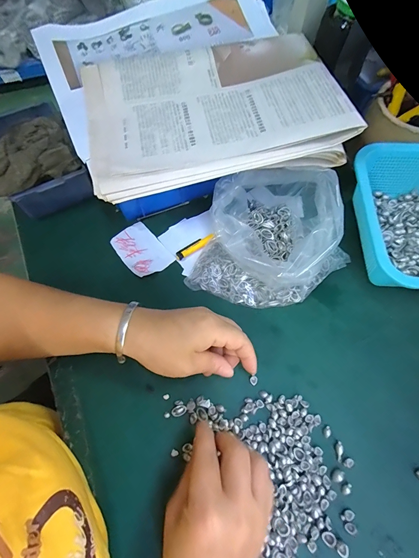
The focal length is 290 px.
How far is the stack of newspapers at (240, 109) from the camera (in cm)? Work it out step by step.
Edge pixels: (88, 165), (356, 109)
Actual size ≈ 30.8 cm
Apparent size = √((356 − 88)² + (165 − 109)²) = 274 px
Distance = focal length × actual size ÷ apparent size = 290 × 30.8 ÷ 274 = 32.6 cm
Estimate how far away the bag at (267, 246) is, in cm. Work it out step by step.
Edge pixels: (195, 262), (349, 261)
Actual size ≈ 18.2 cm
Apparent size = √((349 − 195)² + (262 − 261)²) = 154 px
Distance = focal length × actual size ÷ apparent size = 290 × 18.2 ÷ 154 = 34.3 cm
